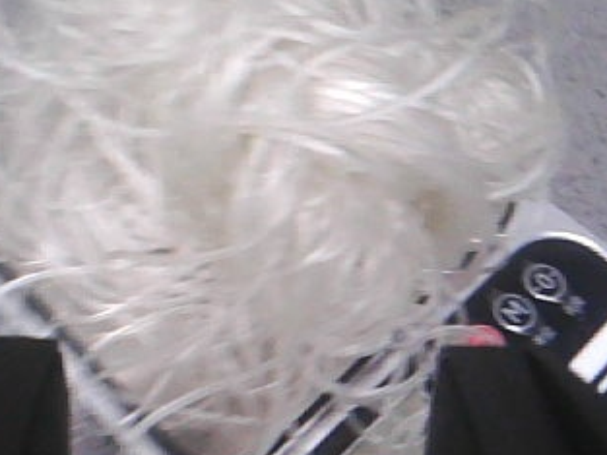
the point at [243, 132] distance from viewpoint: 9.2 inches
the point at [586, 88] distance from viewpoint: 14.1 inches
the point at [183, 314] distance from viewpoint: 10.4 inches
